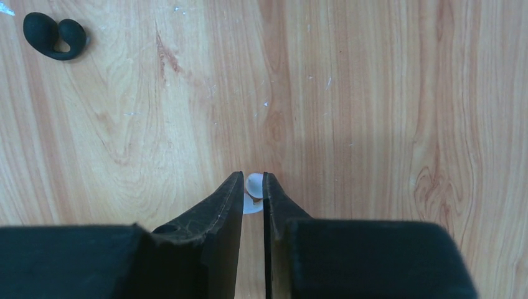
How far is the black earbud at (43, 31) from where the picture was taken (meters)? The estimated depth of the black earbud at (43, 31) from the camera is 0.137 meters.
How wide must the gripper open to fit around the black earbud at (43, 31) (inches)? The black earbud at (43, 31) has a width of 0.7 inches.
